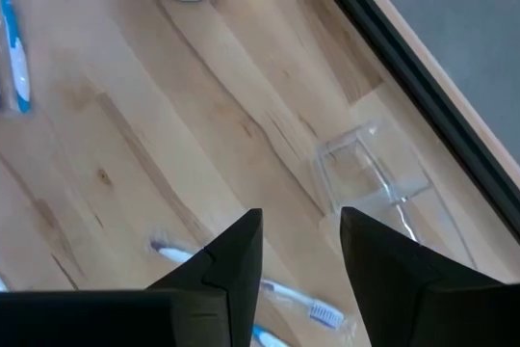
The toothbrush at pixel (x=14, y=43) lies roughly 352 mm from the fingertips.
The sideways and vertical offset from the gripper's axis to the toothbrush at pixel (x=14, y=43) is 263 mm left and 65 mm up.
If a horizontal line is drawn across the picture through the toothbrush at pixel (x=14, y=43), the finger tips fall below it.
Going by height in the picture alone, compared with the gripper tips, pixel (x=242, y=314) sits lower.
